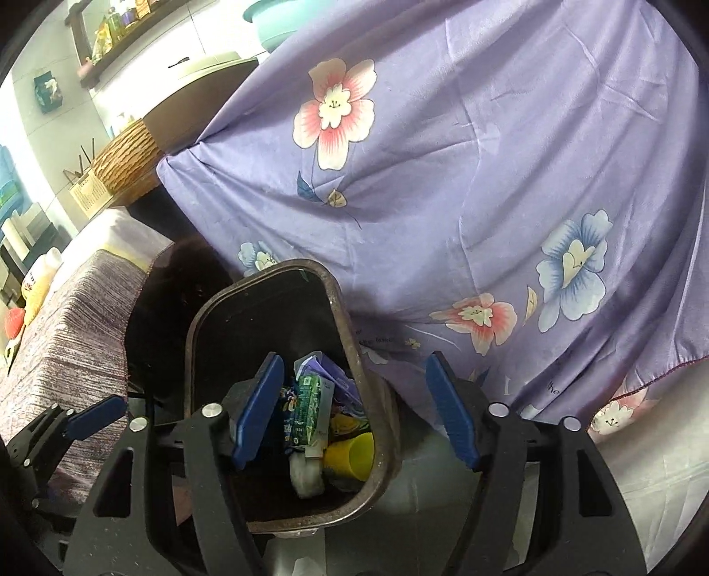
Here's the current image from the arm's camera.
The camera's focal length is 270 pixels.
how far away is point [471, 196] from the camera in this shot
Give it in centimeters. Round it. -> Roughly 25 centimeters from the viewpoint.
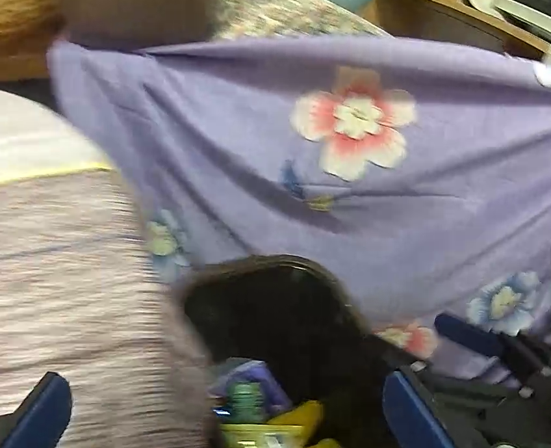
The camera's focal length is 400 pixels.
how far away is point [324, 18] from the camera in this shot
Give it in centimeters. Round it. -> Roughly 56 centimeters from the viewpoint.
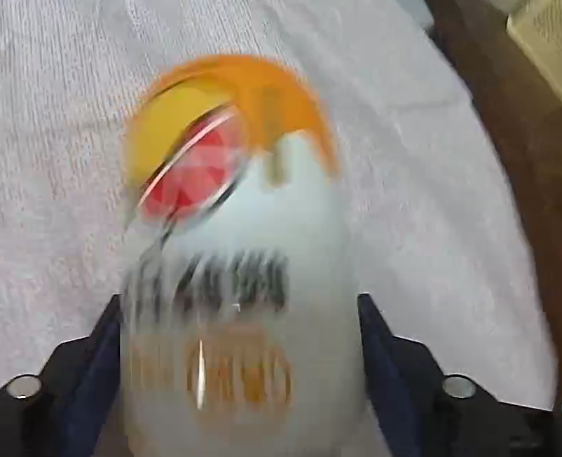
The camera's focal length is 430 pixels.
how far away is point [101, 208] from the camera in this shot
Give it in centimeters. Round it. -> Roughly 13 centimeters from the viewpoint.
